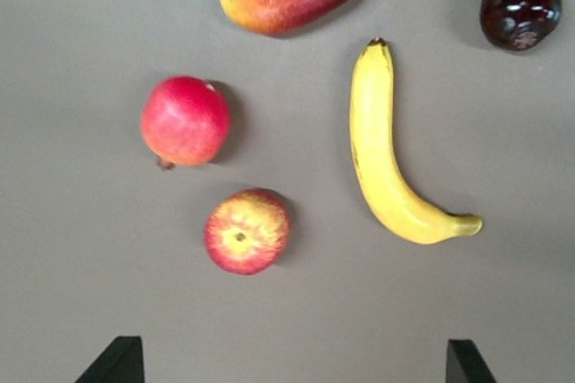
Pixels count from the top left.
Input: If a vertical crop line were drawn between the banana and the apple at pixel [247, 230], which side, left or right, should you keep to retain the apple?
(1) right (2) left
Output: 2
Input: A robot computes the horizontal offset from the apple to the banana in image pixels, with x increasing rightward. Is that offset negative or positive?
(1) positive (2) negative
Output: 1
